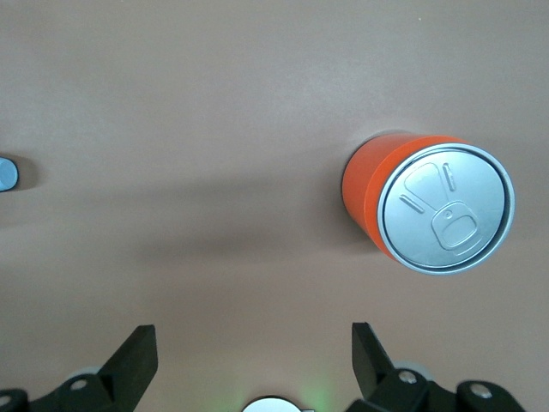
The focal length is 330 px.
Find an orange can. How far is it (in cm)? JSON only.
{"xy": [431, 197], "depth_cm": 39.7}
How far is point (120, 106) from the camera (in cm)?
57.8
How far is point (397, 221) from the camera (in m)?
0.41
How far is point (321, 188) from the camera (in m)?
0.60
